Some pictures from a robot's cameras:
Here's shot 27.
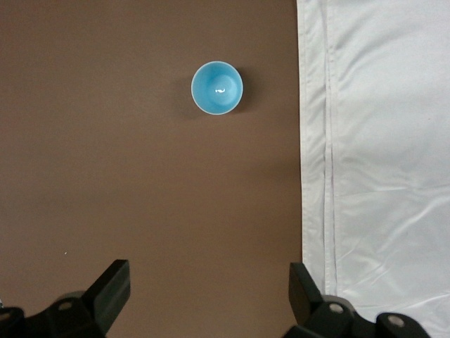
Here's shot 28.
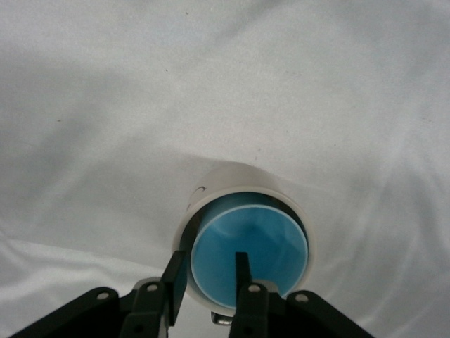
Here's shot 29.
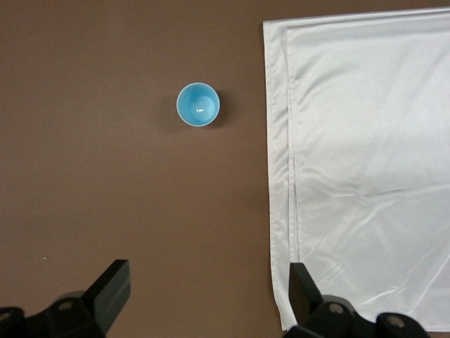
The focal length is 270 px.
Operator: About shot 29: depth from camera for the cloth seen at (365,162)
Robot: About 0.575 meters
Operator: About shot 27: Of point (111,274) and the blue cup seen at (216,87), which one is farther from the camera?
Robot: The blue cup seen at (216,87)
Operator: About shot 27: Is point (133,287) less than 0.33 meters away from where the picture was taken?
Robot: No
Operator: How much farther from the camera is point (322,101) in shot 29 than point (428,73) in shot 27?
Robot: 0.118 meters
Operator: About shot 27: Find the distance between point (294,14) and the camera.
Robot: About 0.439 meters
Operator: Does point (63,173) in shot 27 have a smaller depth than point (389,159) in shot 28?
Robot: No
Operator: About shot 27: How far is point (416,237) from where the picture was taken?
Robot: About 0.512 meters
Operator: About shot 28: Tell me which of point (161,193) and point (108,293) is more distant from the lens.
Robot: Point (161,193)
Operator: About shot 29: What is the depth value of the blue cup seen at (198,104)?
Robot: About 0.555 meters
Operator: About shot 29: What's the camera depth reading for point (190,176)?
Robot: About 0.585 meters
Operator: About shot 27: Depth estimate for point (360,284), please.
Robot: About 0.547 meters
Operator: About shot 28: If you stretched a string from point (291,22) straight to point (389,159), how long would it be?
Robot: About 0.152 meters
